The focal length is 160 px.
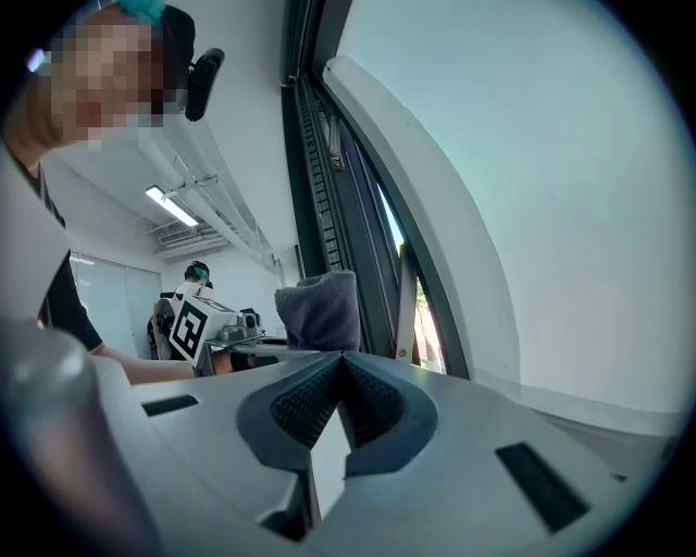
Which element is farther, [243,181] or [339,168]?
[243,181]

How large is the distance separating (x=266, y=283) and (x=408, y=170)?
3073mm

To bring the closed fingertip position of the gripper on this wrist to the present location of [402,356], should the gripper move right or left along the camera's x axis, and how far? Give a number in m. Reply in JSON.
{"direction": "right", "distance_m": 0.087}

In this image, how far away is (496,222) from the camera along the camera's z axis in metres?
0.140

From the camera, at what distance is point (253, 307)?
277.9 cm

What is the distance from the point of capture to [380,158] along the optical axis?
0.220 m

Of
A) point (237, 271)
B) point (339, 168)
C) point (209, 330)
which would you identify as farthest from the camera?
point (237, 271)

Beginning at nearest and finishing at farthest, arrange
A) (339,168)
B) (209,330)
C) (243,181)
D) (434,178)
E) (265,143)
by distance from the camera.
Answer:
1. (209,330)
2. (434,178)
3. (339,168)
4. (265,143)
5. (243,181)

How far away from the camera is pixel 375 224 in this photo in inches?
10.34

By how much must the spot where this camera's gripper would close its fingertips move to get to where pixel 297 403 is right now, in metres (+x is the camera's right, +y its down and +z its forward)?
(-0.016, 0.008, -0.042)

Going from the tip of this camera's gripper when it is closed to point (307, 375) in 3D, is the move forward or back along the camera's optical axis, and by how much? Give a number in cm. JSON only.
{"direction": "back", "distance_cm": 3.2}

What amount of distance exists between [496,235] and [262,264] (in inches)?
117.20

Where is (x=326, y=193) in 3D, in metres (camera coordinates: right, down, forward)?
(-0.026, -0.107, 0.202)

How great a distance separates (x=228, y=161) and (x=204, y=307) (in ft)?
2.154

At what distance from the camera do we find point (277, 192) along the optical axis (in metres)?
0.782

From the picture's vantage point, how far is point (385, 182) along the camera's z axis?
21.7cm

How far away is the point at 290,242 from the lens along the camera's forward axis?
157.4 centimetres

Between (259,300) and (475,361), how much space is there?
3186 mm

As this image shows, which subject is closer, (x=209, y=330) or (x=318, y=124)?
(x=209, y=330)

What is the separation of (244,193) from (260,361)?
2.827 ft

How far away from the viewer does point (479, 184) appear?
141mm

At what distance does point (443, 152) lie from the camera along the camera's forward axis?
6.32 inches

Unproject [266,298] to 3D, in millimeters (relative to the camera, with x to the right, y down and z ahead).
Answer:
(-1460, 441, 2830)

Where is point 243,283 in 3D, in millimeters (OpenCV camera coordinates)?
(-1924, 163, 2763)

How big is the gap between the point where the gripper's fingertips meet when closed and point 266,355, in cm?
8.5

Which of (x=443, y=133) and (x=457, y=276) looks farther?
(x=457, y=276)

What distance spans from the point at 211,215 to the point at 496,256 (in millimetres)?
1602
